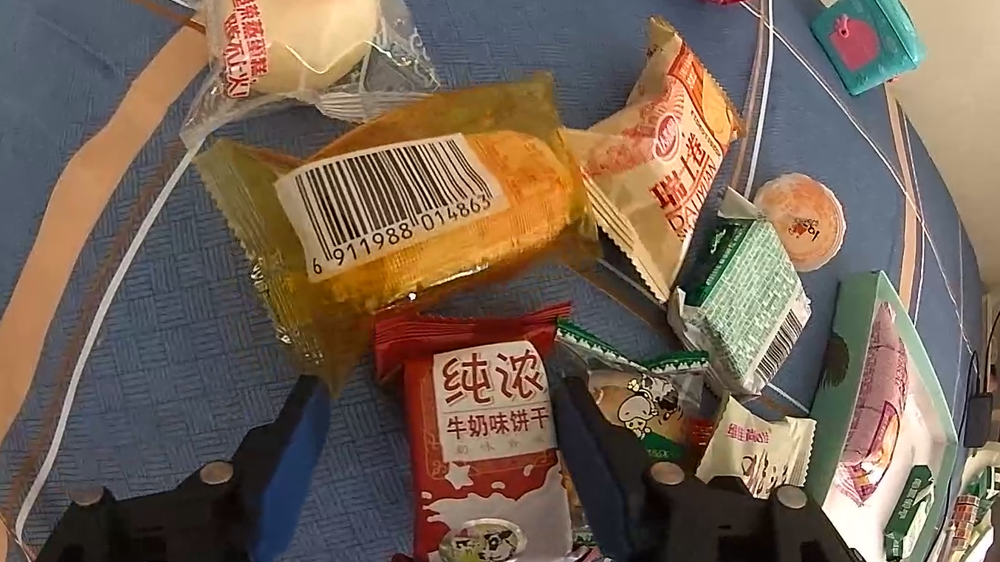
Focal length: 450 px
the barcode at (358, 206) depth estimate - 0.101 m
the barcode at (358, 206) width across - 0.024 m
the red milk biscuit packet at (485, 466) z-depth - 0.104 m
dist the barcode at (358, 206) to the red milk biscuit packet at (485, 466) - 0.070 m
